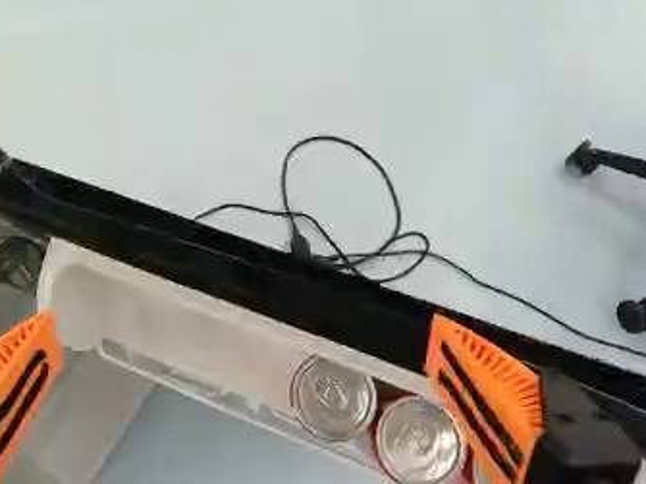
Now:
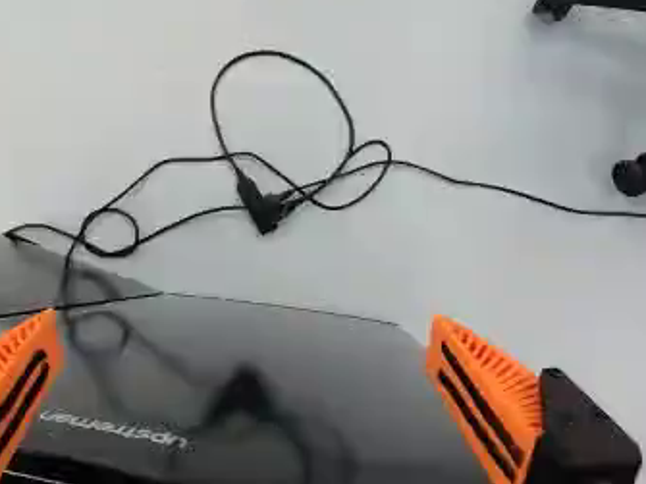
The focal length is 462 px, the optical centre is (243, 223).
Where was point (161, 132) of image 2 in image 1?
[233, 180]
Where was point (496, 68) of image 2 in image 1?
[528, 200]
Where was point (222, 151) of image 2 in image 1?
[284, 208]
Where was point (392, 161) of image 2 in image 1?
[429, 253]
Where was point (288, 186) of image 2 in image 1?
[335, 251]
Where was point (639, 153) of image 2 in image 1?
[641, 297]
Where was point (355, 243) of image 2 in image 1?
hidden
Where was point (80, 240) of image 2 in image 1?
hidden
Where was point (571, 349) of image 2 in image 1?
hidden
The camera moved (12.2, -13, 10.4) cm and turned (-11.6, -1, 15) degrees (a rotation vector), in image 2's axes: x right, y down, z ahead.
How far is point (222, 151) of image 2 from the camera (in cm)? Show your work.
Match in image 1: (284, 208)
Lens distortion: small
With the camera's turn undone = (284, 208) rotated by (11.6, 1, -15) degrees = (276, 102)
Shift in x = 276 - 222 = 54 px
Pixels from centre = 276 - 243 = 33 px
Depth = (focal length × move right - pixels from centre × move ahead) / shift = (462 × 12.2 - 33 × 10.4) / 54 = (5636.4 - 343.2) / 54 = 5293.2 / 54 = 98.0 cm
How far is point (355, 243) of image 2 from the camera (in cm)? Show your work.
Match in image 1: hidden, so can't triangulate
Depth by eye ≈ 93.1 cm
